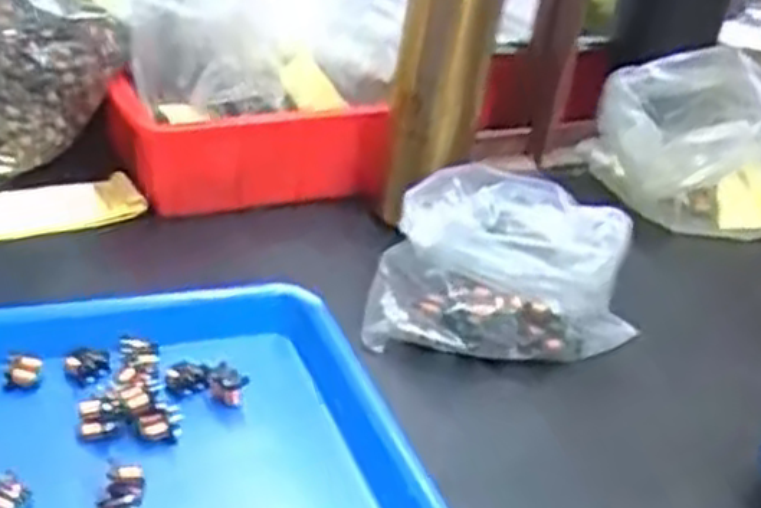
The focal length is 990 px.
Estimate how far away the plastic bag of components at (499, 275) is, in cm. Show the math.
Edge pixels: (361, 332), (637, 332)
Actual size ≈ 17.7 cm
Size in the image = 637 - 361 = 276 px
Distance = focal length · actual size / size in the image = 990 · 17.7 / 276 = 63.5 cm
